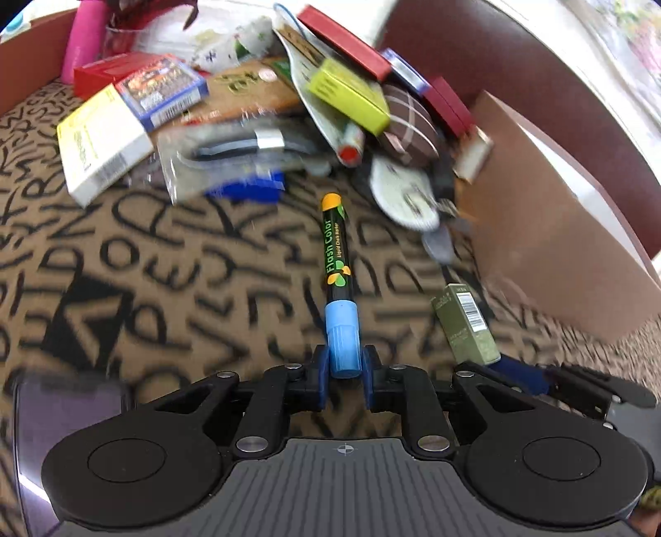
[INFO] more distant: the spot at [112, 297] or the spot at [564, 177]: The spot at [564, 177]
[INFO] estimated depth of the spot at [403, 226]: 259 millimetres
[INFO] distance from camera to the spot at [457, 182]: 314 millimetres
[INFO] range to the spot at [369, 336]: 185 millimetres
